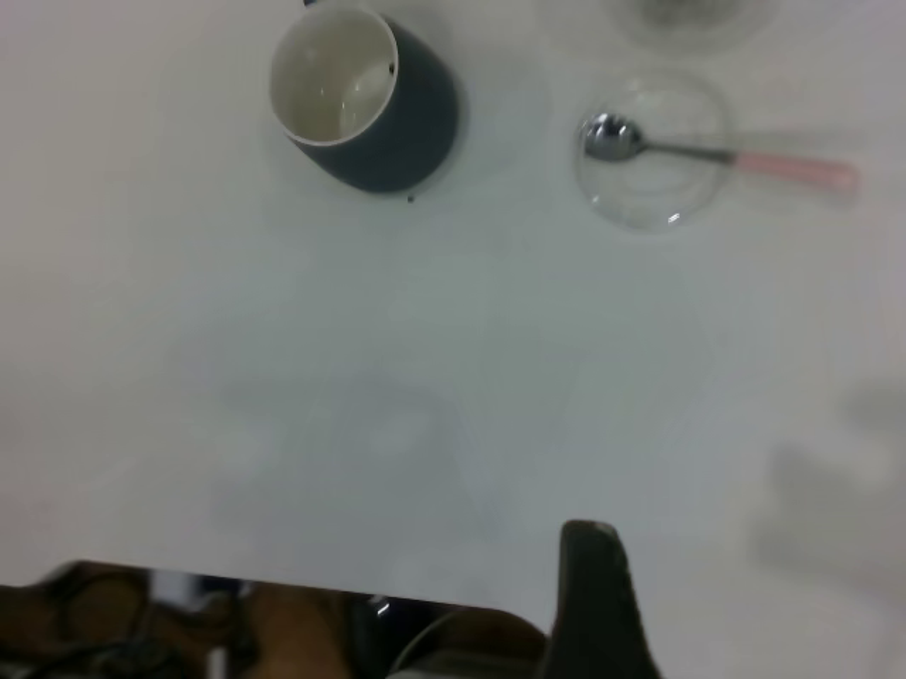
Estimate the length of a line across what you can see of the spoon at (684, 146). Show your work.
True span ≈ 14.0 cm
Edge pixels: (585, 134), (855, 169)
Span in the image = sqrt((855 - 585)^2 + (169 - 134)^2) = 272 px
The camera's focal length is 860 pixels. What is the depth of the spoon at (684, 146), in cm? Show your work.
Distance from the camera = focal length * true span / span in the image = 860 * 14.0 / 272 = 44.3 cm
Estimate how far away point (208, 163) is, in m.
0.586
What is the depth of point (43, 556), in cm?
61.6
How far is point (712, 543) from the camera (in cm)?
44.7
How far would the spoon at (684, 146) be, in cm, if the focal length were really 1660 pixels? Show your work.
Distance from the camera = focal length * true span / span in the image = 1660 * 14.0 / 272 = 85.4 cm
